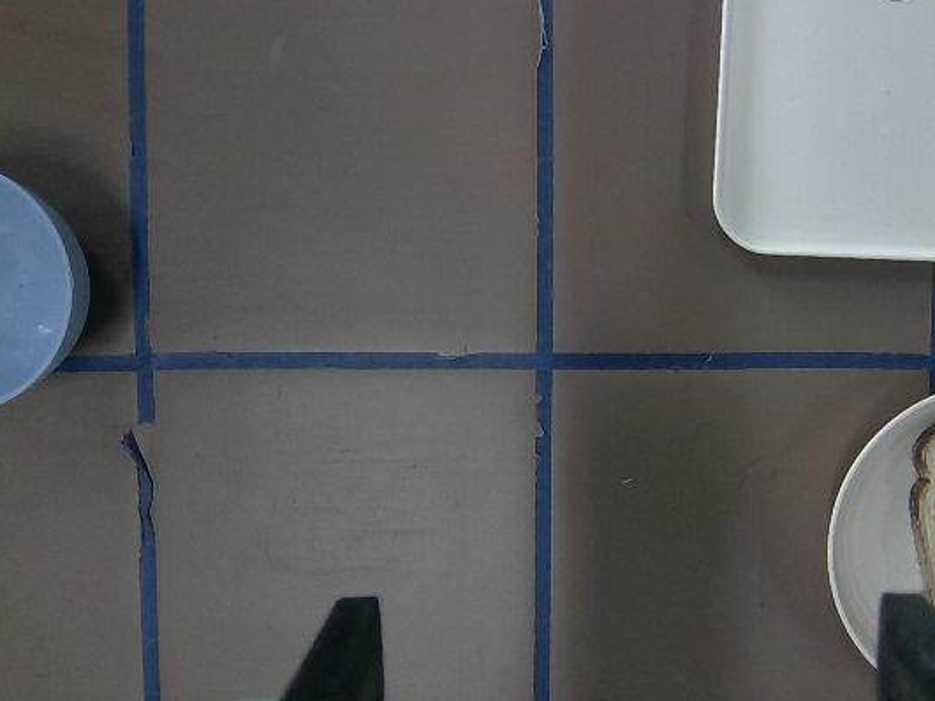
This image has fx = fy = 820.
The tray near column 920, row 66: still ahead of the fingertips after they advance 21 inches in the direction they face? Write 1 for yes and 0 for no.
0
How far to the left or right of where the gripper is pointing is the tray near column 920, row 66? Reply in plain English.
The lateral offset of the tray near column 920, row 66 from the gripper fingertips is 19.9 centimeters to the right.
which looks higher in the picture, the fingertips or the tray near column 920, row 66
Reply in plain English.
The tray near column 920, row 66 is higher in the picture.
